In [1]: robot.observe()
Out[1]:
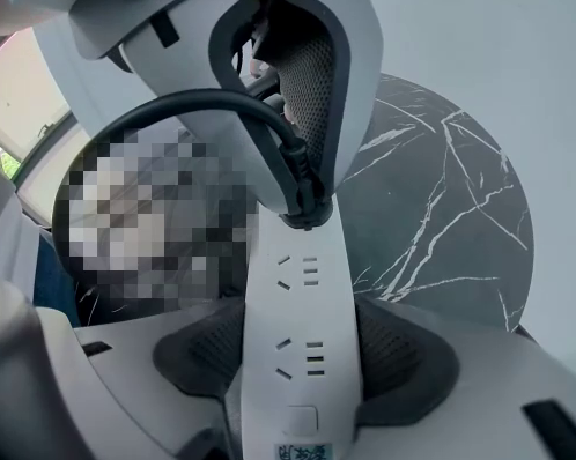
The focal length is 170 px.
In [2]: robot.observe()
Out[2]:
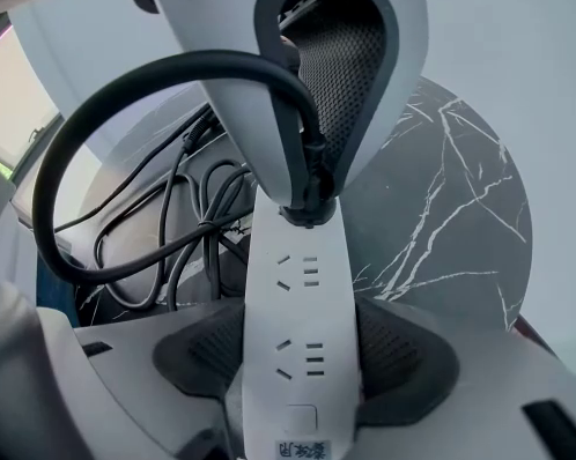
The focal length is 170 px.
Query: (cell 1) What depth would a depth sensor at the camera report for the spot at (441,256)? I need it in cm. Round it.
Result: 11 cm
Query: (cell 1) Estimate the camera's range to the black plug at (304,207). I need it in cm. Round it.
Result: 9 cm
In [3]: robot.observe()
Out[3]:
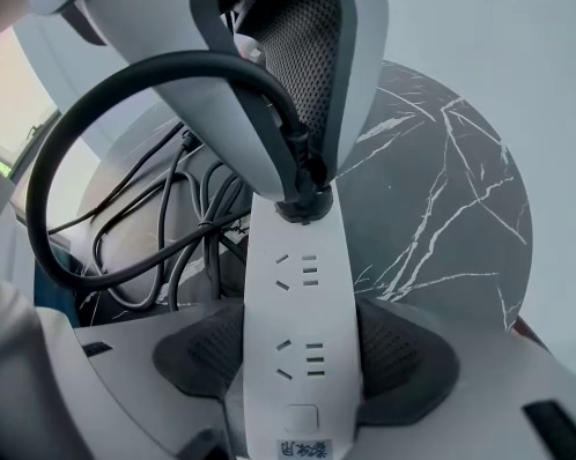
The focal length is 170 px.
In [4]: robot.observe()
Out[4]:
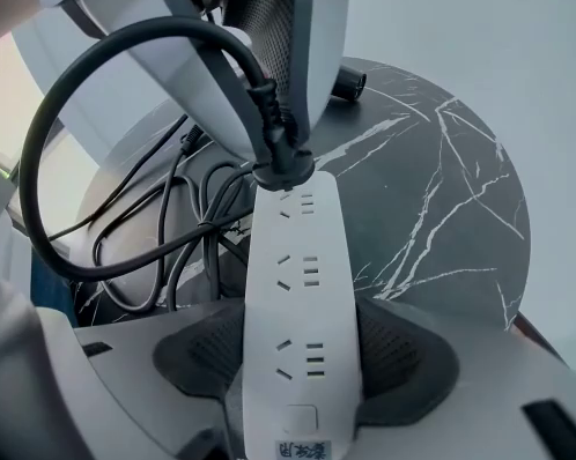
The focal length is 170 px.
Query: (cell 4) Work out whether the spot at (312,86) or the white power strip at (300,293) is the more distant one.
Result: the white power strip at (300,293)
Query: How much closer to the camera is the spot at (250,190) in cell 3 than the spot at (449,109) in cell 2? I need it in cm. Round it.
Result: 3 cm
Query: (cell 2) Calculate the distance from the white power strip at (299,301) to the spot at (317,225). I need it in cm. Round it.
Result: 4 cm
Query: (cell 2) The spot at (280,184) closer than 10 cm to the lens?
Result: yep
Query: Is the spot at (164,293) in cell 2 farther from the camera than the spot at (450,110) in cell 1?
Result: nope
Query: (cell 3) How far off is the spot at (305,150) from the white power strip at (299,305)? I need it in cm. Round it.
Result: 7 cm
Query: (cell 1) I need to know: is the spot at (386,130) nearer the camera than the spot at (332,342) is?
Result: nope
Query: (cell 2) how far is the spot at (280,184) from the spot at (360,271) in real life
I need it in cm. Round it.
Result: 9 cm
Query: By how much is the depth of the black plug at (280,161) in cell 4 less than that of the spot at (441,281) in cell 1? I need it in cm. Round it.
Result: 2 cm
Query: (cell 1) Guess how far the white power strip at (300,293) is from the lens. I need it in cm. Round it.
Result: 9 cm
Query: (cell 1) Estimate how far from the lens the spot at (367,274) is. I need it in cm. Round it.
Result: 12 cm
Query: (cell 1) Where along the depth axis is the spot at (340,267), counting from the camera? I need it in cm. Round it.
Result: 9 cm
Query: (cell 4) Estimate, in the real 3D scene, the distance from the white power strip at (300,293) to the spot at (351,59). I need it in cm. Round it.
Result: 61 cm
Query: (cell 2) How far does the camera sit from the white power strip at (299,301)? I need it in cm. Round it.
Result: 9 cm
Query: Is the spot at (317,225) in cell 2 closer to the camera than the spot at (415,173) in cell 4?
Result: yep
